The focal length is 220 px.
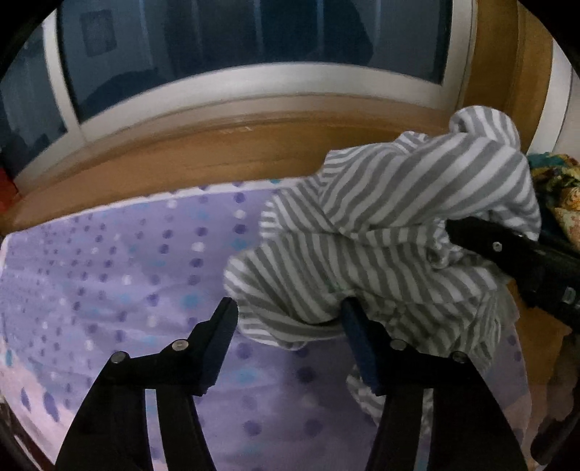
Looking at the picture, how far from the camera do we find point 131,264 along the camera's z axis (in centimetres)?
19.6

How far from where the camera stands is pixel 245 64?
0.751ft

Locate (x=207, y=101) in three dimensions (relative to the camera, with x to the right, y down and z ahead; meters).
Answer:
(-0.121, -0.209, 0.265)

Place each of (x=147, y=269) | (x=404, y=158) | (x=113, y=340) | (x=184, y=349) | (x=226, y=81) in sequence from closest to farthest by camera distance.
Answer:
(x=184, y=349)
(x=404, y=158)
(x=113, y=340)
(x=147, y=269)
(x=226, y=81)

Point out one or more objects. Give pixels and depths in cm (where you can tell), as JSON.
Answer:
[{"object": "purple dotted sheet", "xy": [126, 271], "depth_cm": 19.1}, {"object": "grey-and-white striped garment", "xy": [399, 217], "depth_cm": 11.4}, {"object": "colourful patterned cloth", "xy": [558, 188]}, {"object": "wooden sill", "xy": [217, 155], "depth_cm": 23.2}]

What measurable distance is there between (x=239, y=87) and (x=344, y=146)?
17.6 cm

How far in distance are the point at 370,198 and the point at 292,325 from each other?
0.290 feet

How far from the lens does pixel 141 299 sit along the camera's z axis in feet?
0.571

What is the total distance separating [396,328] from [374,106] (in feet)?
0.876

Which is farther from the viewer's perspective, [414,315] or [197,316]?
[197,316]

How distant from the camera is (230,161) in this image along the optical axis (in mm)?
239

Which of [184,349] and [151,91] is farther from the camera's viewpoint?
[151,91]

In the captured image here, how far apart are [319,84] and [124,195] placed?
1.060 feet

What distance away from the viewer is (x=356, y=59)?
22.1cm

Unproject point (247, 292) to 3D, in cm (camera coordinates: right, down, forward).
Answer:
(-2.5, 3.0, 13.2)

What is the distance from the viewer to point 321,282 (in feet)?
0.402

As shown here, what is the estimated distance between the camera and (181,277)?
0.188 metres

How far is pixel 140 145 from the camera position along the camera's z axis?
21.3cm
